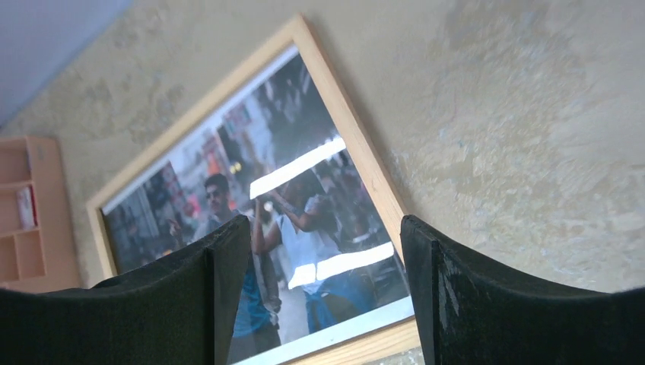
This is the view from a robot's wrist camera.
From the camera's viewpoint, the farther of the surface at x=106, y=150 and the surface at x=216, y=134 is the surface at x=106, y=150.
In the depth comparison of the surface at x=382, y=52 and the surface at x=184, y=141, the closer one is the surface at x=382, y=52.
Seen from the camera, of the surface at x=500, y=163 and the surface at x=145, y=239 the further one is the surface at x=145, y=239.
